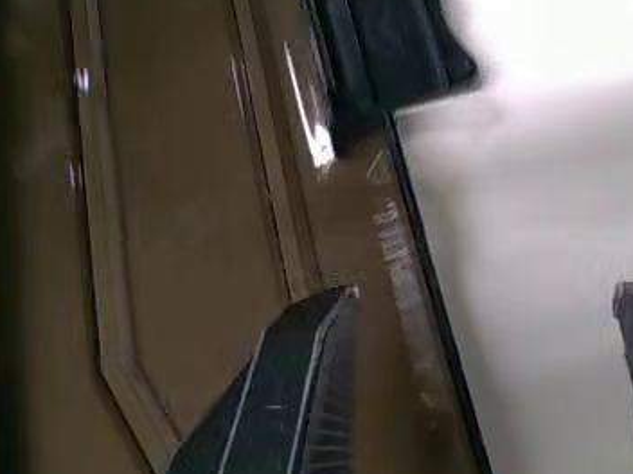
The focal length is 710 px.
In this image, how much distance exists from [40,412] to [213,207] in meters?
0.046

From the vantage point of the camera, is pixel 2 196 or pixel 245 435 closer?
pixel 245 435

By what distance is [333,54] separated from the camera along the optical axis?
0.138 metres

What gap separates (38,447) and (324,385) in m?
0.071

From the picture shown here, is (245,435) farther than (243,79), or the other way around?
(243,79)

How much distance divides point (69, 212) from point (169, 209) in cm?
2.0

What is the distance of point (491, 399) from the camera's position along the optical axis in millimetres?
111

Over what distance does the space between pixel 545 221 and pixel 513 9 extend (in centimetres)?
5.0

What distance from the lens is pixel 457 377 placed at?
113 millimetres

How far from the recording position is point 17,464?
12.2cm

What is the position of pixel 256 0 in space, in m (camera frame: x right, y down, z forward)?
(-0.012, -0.049, 0.150)

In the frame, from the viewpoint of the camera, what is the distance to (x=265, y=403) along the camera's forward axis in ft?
0.230

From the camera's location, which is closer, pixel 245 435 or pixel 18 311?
pixel 245 435

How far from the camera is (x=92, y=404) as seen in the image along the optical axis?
0.124 metres

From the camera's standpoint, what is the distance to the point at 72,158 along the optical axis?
143 millimetres

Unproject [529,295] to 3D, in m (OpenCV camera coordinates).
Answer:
(0.037, 0.010, 0.120)

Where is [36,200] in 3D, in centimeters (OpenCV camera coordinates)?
(-5.3, -0.7, 14.1)

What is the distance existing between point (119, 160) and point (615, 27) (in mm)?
105

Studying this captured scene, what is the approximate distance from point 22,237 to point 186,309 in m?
0.036

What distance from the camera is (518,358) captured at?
4.50 inches

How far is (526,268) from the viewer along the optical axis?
12.3 cm
